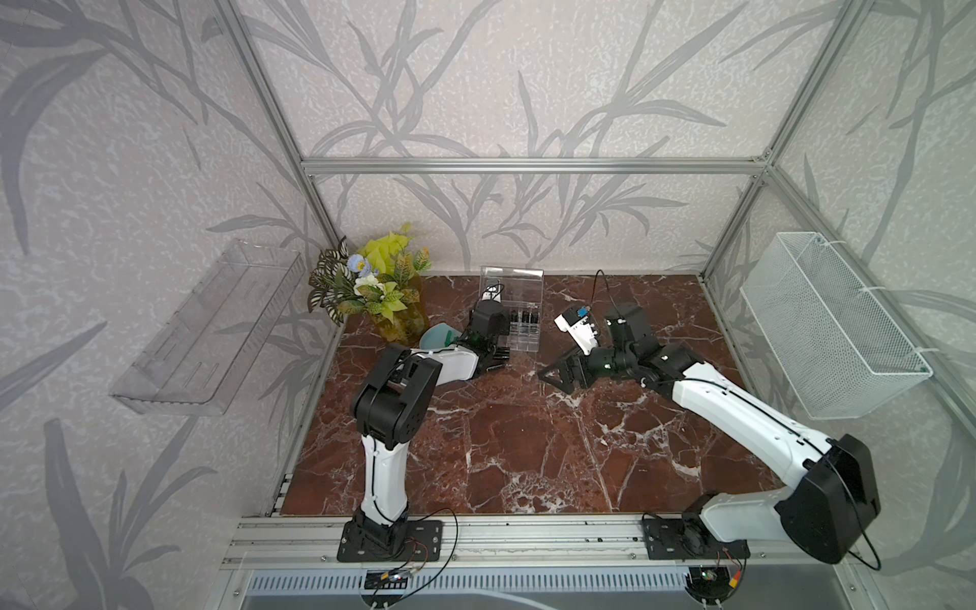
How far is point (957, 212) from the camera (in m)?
0.577
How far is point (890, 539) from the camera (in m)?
0.679
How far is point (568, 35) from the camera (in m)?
0.769
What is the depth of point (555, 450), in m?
0.873
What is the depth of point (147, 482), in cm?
58.6
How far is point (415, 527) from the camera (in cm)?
76.0
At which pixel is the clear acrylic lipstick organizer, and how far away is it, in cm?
(522, 297), 117.4 cm
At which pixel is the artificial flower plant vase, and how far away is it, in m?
(379, 279), 0.905 m
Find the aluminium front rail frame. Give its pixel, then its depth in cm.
(548, 563), 73.7 cm
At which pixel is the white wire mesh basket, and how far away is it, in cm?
(854, 365), 60.4 cm
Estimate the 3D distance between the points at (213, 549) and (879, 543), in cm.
125.2
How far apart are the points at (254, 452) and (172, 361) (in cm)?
30.3
